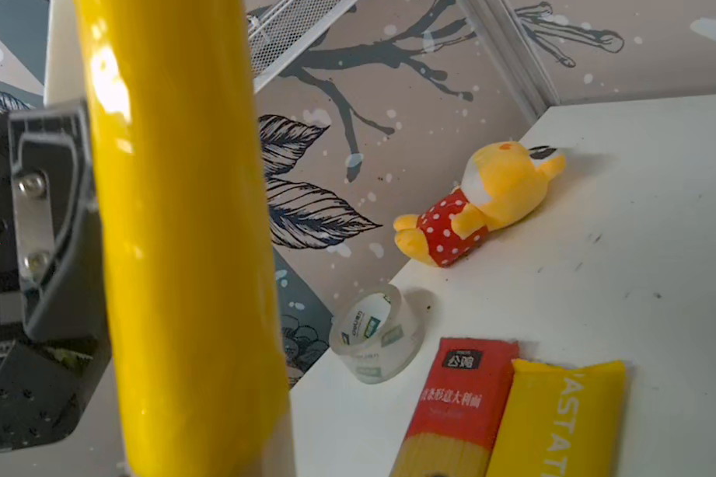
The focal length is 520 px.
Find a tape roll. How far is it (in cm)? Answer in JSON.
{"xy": [375, 333], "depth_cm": 58.2}
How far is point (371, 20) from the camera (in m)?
0.76
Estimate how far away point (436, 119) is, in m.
0.81
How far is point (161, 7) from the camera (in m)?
0.06
